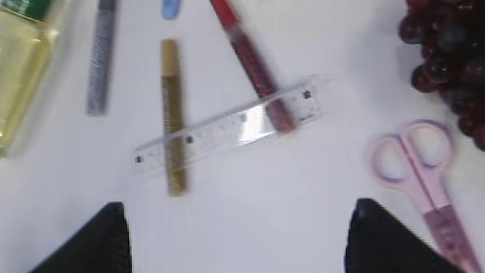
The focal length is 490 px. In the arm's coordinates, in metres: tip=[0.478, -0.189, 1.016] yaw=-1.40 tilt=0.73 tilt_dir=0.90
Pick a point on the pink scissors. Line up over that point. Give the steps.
Pink scissors: at (430, 184)
Where the gripper would land: (405, 178)
Gap right in the picture ≈ 0.015 m
Gap up in the picture ≈ -0.004 m
Picture right, in the arm's axes = (cos(yaw), sin(yaw)) = (cos(-1.40), sin(-1.40)) = (0.170, -0.985)
Picture up, in the arm's axes = (-sin(yaw), cos(yaw)) = (0.985, 0.170)
Move = gap right × picture right + gap up × picture up = 0.015 × (0.170, -0.985) + (-0.004) × (0.985, 0.170) = (-0.001, -0.015) m
Target = tip + move = (0.478, -0.189) + (-0.001, -0.015) = (0.477, -0.204) m
Length of the move = √((-0.001)² + (-0.015)²) = 0.015 m
Lined up before the move (within 0.02 m)? 0.015 < 0.02, so yes
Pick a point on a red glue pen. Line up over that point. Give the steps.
Red glue pen: at (252, 63)
Where the gripper would land: (405, 178)
Gap right in the picture ≈ -0.104 m
Gap up in the picture ≈ 0.083 m
Picture right, in the arm's axes = (cos(yaw), sin(yaw)) = (cos(-1.40), sin(-1.40)) = (0.170, -0.985)
Picture up, in the arm's axes = (-sin(yaw), cos(yaw)) = (0.985, 0.170)
Move = gap right × picture right + gap up × picture up = -0.104 × (0.170, -0.985) + 0.083 × (0.985, 0.170) = (0.064, 0.117) m
Target = tip + move = (0.478, -0.189) + (0.064, 0.117) = (0.542, -0.072) m
Length of the move = √(0.064² + 0.117²) = 0.133 m
Lined up before the move (within 0.02 m)? 0.133 ≥ 0.02, so no
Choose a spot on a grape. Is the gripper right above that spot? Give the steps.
Grape: at (483, 55)
Where the gripper would land: (405, 178)
Gap right in the picture ≈ 0.048 m
Gap up in the picture ≈ 0.069 m
Picture right, in the arm's axes = (cos(yaw), sin(yaw)) = (cos(-1.40), sin(-1.40)) = (0.170, -0.985)
Picture up, in the arm's axes = (-sin(yaw), cos(yaw)) = (0.985, 0.170)
Move = gap right × picture right + gap up × picture up = 0.048 × (0.170, -0.985) + 0.069 × (0.985, 0.170) = (0.076, -0.036) m
Target = tip + move = (0.478, -0.189) + (0.076, -0.036) = (0.554, -0.225) m
Length of the move = √(0.076² + (-0.036)²) = 0.084 m
Lined up (within 0.02 m)? 0.084 ≥ 0.02, so no
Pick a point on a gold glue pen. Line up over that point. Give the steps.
Gold glue pen: at (174, 115)
Where the gripper would land: (405, 178)
Gap right in the picture ≈ -0.177 m
Gap up in the picture ≈ 0.047 m
Picture right, in the arm's axes = (cos(yaw), sin(yaw)) = (cos(-1.40), sin(-1.40)) = (0.170, -0.985)
Picture up, in the arm's axes = (-sin(yaw), cos(yaw)) = (0.985, 0.170)
Move = gap right × picture right + gap up × picture up = -0.177 × (0.170, -0.985) + 0.047 × (0.985, 0.170) = (0.016, 0.182) m
Target = tip + move = (0.478, -0.189) + (0.016, 0.182) = (0.494, -0.007) m
Length of the move = √(0.016² + 0.182²) = 0.183 m
Lined up before the move (within 0.02 m)? 0.183 ≥ 0.02, so no
